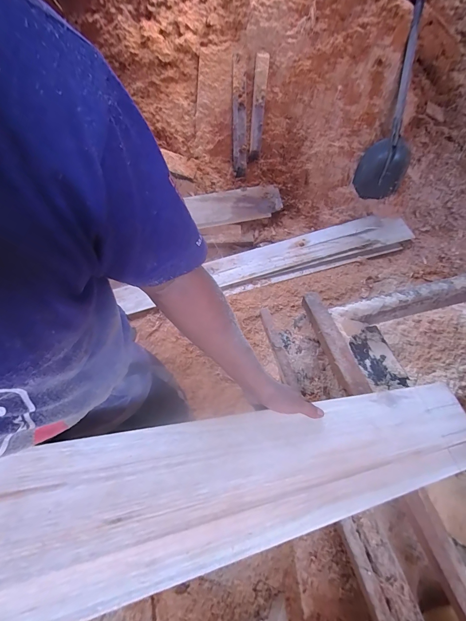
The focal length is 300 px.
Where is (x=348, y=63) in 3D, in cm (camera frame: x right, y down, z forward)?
(60.1, -128.8, 156.7)

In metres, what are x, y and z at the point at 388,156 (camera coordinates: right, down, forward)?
(0.844, -0.832, 1.626)

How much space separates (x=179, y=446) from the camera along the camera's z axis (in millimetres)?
415

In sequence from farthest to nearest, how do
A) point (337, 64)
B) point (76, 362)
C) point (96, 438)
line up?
point (337, 64), point (96, 438), point (76, 362)

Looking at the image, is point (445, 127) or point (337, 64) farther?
point (445, 127)

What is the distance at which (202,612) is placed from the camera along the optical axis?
34.84 inches

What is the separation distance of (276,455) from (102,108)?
1.518ft

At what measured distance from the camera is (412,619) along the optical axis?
548mm

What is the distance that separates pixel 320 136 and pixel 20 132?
1.875m

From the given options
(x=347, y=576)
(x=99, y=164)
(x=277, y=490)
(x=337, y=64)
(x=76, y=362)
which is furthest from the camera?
(x=337, y=64)

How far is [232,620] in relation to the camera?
85.3 cm

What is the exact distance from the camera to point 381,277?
5.067 ft

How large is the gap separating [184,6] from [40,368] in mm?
2228

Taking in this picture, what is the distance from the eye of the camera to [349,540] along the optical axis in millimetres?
613

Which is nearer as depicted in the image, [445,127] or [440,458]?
[440,458]

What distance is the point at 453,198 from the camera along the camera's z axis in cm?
174.4

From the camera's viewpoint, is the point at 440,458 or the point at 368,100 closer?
the point at 440,458

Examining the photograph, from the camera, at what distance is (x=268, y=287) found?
150.7cm

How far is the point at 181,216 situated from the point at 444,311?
1407mm

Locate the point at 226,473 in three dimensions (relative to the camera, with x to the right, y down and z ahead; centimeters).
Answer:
(-1.0, 22.9, 42.4)

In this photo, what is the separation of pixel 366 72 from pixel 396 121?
0.300 metres

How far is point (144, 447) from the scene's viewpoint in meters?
0.398

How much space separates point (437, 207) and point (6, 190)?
2.123 metres
